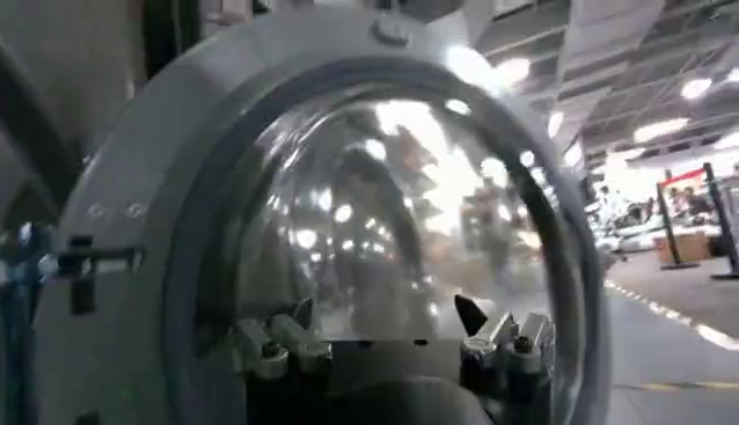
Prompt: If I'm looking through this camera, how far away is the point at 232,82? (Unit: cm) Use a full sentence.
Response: Along the camera's viewing axis, the point at 232,82 is 27.3 centimeters out.

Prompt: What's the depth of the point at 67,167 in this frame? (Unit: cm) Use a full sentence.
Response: The range from the camera to the point at 67,167 is 26.0 centimeters.

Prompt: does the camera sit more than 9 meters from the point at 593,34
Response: No.

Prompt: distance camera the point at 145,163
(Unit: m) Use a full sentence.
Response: From the lens, the point at 145,163 is about 0.246 meters away.

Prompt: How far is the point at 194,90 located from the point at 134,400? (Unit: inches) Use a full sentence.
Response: The 3D distance between the point at 194,90 and the point at 134,400 comes to 7.8 inches.

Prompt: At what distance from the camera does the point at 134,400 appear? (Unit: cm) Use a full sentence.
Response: The camera sees the point at 134,400 at a depth of 21.8 centimeters.

